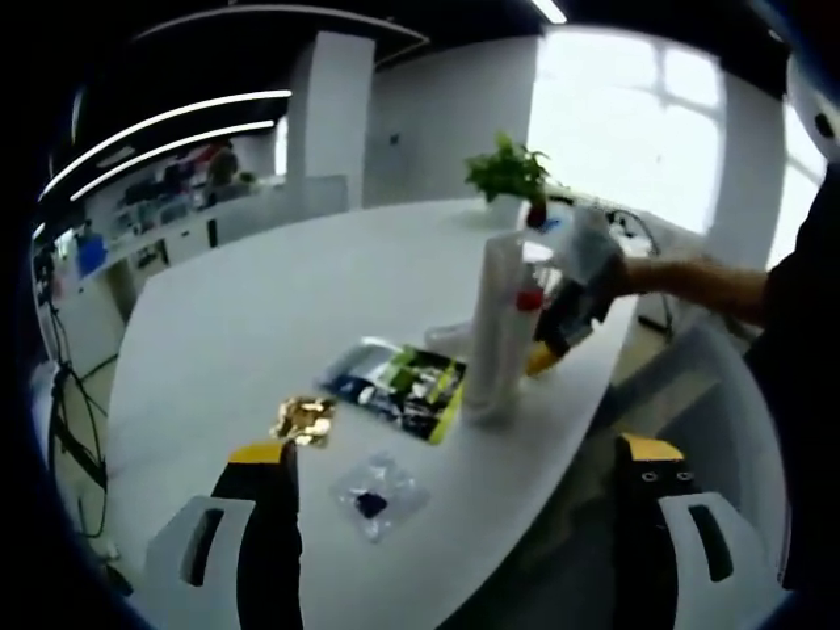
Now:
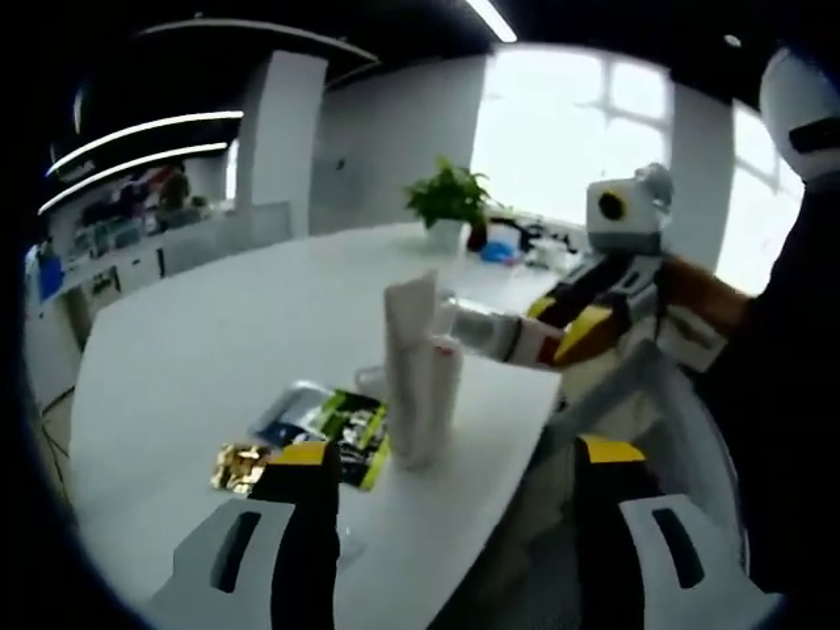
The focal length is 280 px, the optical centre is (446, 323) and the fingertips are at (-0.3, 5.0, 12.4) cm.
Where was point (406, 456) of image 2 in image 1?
[480, 410]
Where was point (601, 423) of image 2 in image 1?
[661, 392]
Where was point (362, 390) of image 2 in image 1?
[433, 348]
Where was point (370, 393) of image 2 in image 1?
[441, 351]
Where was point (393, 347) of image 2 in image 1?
[486, 300]
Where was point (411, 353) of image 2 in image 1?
[502, 306]
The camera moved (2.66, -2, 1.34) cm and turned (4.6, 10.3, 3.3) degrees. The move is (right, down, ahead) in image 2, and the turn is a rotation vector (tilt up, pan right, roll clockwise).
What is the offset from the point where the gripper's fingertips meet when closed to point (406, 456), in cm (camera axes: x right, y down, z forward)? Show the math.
Same point in image 1: (480, 410)
Lens distortion: too large to triangulate
Estimated depth ≈ 23.5 cm
Right of the camera ≈ -3.7 cm
Down from the camera ≈ 12.2 cm
From the fingertips = (right, down, depth) - fingertips = (-3.7, 12.2, 23.5) - (-0.3, 5.0, 12.4) = (-3.4, 7.2, 11.1) cm
Is that point where the fingertips would close? no
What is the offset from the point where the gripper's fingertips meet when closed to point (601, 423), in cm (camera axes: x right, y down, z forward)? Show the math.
Same point in image 1: (661, 392)
Lens distortion: too large to triangulate
Estimated depth ≈ 25.1 cm
Right of the camera ≈ 16.6 cm
Down from the camera ≈ 10.6 cm
From the fingertips = (right, down, depth) - fingertips = (16.6, 10.6, 25.1) - (-0.3, 5.0, 12.4) = (16.9, 5.6, 12.7) cm
Is that point where the fingertips would close? no
